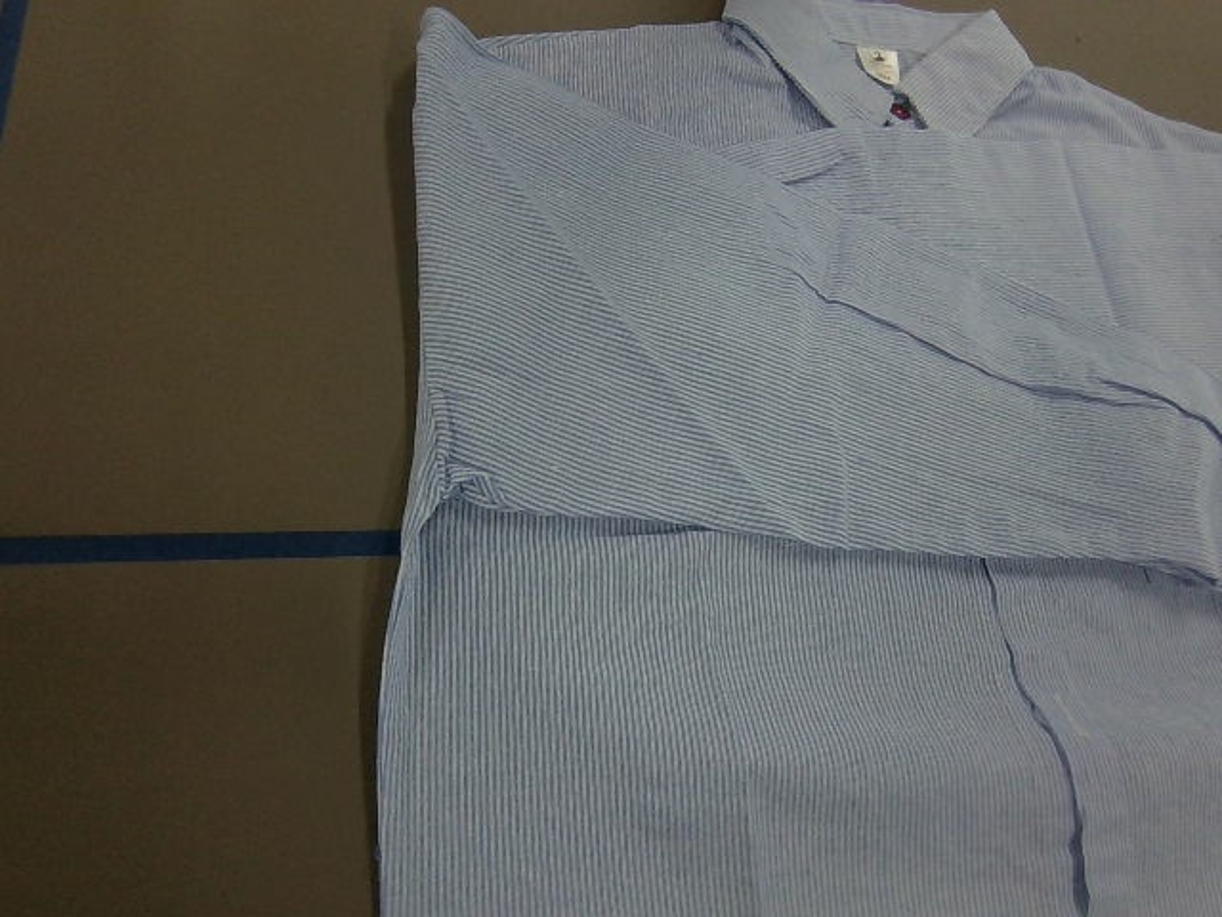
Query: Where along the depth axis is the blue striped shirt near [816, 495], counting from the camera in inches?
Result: 15.0 in
